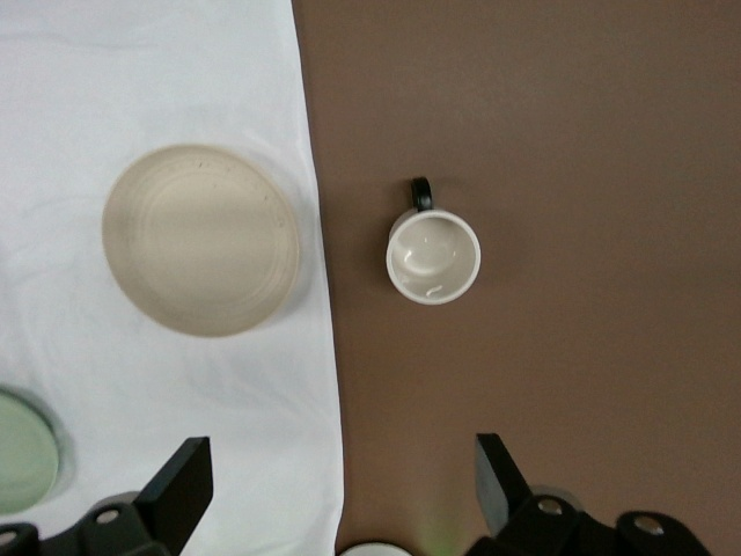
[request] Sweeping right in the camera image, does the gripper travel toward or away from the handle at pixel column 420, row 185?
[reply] toward
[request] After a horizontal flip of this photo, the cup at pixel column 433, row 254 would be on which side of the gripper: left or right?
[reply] left
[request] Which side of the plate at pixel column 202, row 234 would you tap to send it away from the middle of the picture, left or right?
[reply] right
